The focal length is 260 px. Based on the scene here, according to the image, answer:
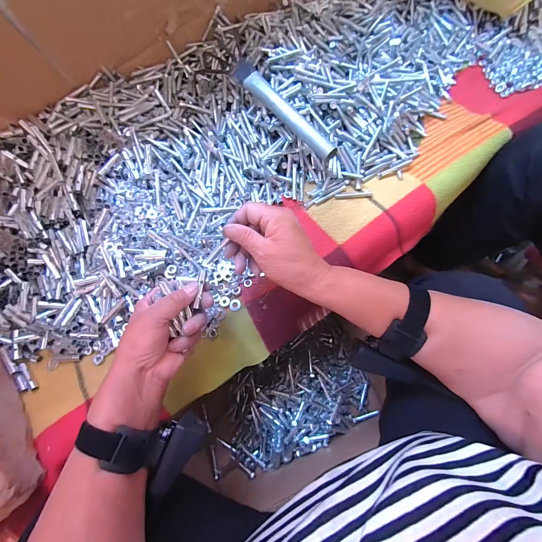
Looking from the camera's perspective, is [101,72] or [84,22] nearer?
[84,22]

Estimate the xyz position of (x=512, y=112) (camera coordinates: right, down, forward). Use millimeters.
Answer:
(439, -288, 479)

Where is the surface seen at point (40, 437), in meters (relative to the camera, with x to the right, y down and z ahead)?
(-0.301, 0.217, 0.343)

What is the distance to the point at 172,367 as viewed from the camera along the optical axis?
289mm

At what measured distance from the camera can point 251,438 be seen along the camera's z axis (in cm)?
52.1

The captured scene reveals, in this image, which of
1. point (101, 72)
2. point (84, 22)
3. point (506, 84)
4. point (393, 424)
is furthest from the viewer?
point (506, 84)

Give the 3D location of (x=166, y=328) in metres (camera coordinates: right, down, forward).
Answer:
(-0.110, 0.060, 0.276)

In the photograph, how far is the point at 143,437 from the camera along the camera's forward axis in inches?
9.79

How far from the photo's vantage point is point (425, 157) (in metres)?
0.45

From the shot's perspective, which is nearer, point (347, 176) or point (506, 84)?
point (347, 176)

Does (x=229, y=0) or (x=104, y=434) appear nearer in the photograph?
(x=104, y=434)

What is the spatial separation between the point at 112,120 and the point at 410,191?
1.600 feet

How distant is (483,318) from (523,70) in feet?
1.86

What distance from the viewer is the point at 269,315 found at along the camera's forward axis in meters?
0.37

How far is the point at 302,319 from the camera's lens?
0.40 meters

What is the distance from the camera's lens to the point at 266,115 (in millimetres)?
413

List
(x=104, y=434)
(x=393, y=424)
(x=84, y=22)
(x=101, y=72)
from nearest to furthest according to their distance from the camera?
(x=104, y=434)
(x=393, y=424)
(x=84, y=22)
(x=101, y=72)

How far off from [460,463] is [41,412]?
498 mm

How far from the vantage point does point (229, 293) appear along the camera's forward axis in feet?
1.26

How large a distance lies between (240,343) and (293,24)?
1.811 feet

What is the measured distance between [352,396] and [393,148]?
0.49 meters

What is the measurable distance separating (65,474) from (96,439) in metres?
0.04

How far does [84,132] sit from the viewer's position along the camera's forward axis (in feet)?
1.47
